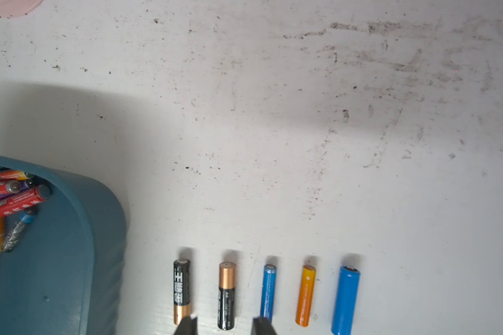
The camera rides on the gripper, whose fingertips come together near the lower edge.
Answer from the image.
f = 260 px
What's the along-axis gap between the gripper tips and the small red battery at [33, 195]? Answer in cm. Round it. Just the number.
13
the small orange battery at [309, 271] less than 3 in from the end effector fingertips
no
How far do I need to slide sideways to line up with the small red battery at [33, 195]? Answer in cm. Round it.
left by 16
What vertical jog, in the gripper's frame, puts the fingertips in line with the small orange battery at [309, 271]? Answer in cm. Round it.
down by 5
